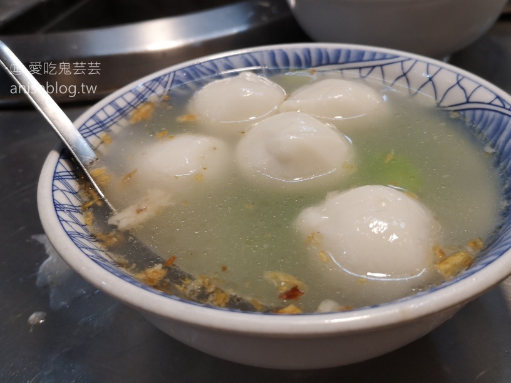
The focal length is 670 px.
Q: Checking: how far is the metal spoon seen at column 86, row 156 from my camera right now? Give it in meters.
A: It's roughly 0.230 meters from the lens.
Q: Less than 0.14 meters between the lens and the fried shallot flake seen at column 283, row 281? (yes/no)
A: No.
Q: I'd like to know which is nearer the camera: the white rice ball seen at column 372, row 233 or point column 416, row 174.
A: I'd say the white rice ball seen at column 372, row 233.
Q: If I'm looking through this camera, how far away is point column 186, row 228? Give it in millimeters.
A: 217 millimeters or so.
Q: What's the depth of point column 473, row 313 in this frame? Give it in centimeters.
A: Estimated at 22.0 centimeters.
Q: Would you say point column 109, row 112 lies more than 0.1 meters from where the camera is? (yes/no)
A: Yes.
